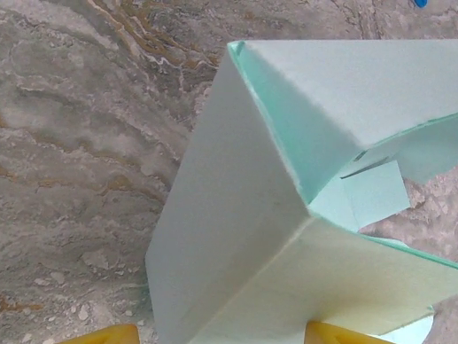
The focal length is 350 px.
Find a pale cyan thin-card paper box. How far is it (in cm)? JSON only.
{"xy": [252, 259], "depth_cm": 7.5}
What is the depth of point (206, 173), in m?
0.092
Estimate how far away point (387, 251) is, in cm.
6.8
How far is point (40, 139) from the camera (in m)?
0.137
